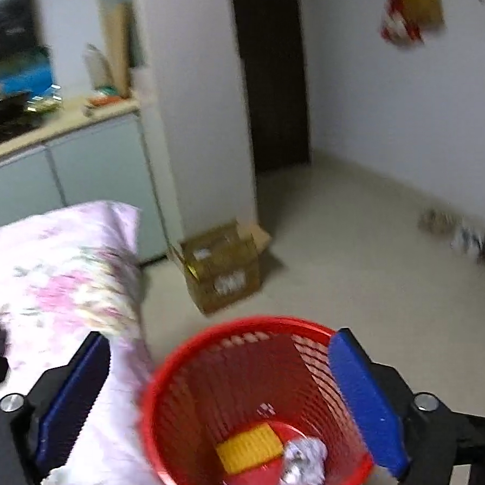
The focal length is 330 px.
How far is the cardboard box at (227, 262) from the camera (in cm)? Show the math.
Real size ≈ 29.3 cm
Edge pixels: (211, 229), (245, 296)
Apparent size = sqrt((245 - 211)^2 + (296 - 229)^2) = 75 px
Distance = focal length * real size / apparent size = 330 * 29.3 / 75 = 128.9 cm
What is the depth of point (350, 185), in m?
2.061
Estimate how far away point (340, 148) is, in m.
2.215
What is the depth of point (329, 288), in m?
1.299
